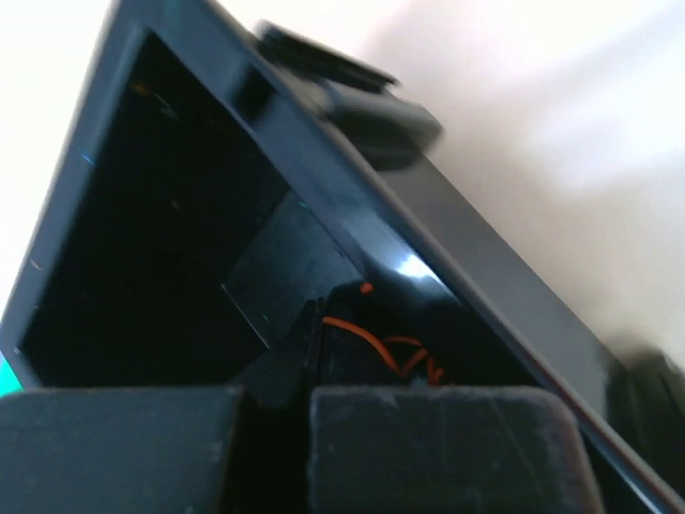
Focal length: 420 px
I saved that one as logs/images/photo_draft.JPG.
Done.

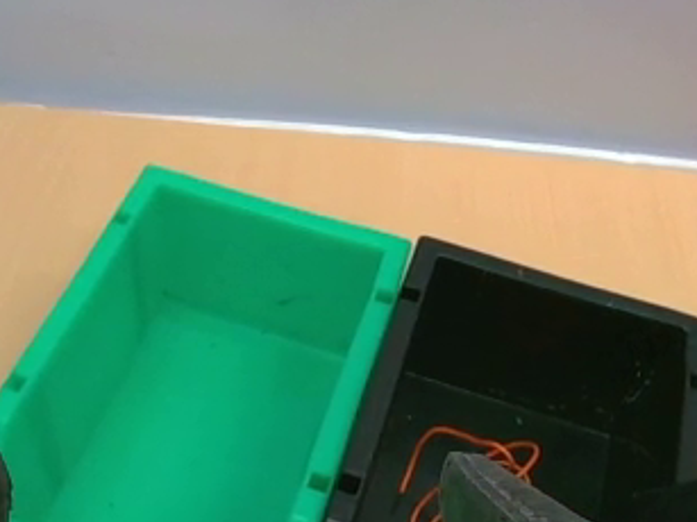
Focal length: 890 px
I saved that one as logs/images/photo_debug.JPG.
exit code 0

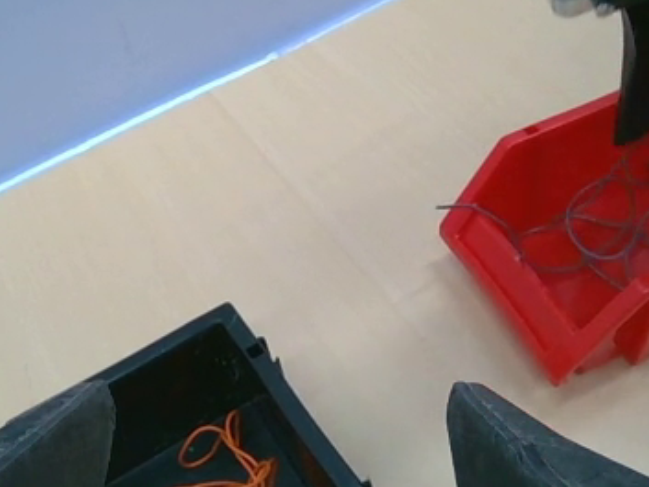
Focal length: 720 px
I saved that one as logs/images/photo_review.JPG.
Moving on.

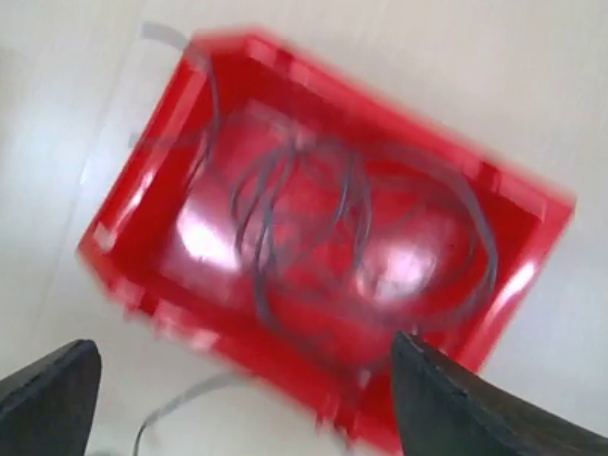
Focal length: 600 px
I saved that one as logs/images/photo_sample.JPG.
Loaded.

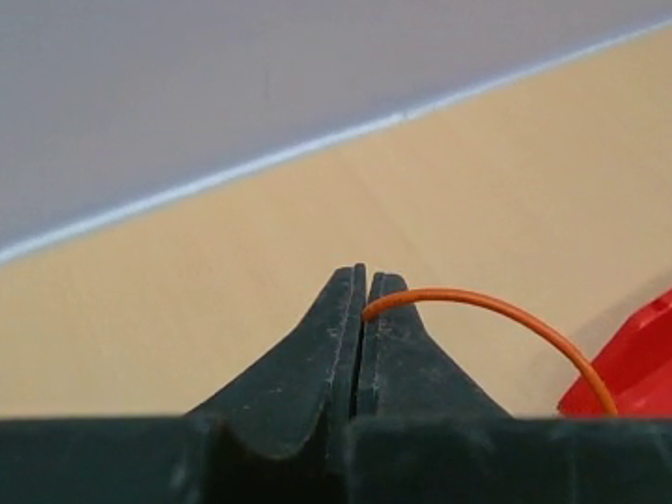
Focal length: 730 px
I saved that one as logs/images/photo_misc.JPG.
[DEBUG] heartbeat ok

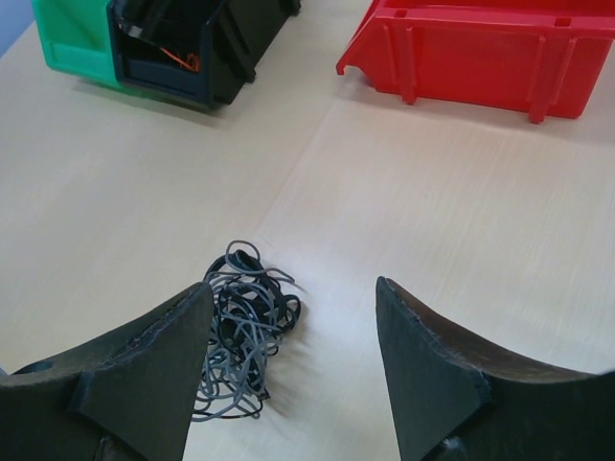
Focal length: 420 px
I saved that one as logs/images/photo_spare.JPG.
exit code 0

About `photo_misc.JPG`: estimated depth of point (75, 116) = 44.7 cm
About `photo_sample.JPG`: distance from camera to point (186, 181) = 30.1 cm
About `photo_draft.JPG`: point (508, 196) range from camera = 11.6 cm
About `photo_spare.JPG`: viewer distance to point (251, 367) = 23.8 cm
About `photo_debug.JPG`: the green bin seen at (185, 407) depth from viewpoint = 38.9 cm
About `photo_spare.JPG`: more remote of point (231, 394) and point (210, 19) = point (210, 19)
